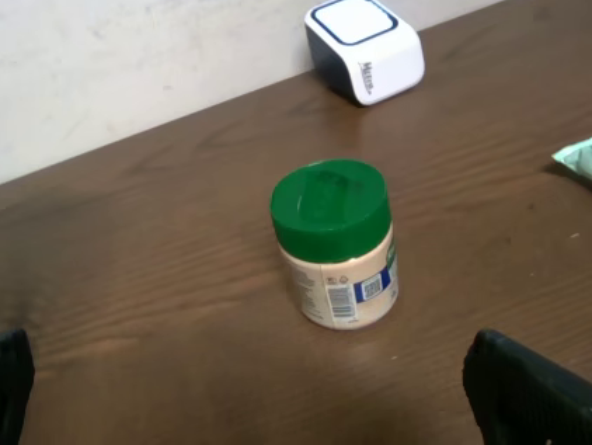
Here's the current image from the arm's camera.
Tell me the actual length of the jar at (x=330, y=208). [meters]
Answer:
0.101
